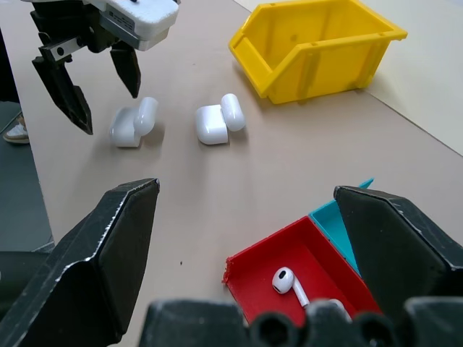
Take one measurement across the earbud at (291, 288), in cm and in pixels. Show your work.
Physical size ≈ 2.9 cm
Edges: (275, 272), (307, 304)
Size in pixels = √((307 - 275)² + (304 - 272)²) = 45 px
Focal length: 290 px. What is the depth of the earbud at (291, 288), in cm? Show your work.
Distance from the camera = focal length · physical size / size in pixels = 290 · 2.9 / 45 = 18.7 cm
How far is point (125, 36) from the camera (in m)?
0.199
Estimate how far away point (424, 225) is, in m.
0.066
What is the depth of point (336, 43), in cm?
28.8
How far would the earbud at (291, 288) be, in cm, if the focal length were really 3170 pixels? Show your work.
Distance from the camera = focal length · physical size / size in pixels = 3170 · 2.9 / 45 = 204.3 cm
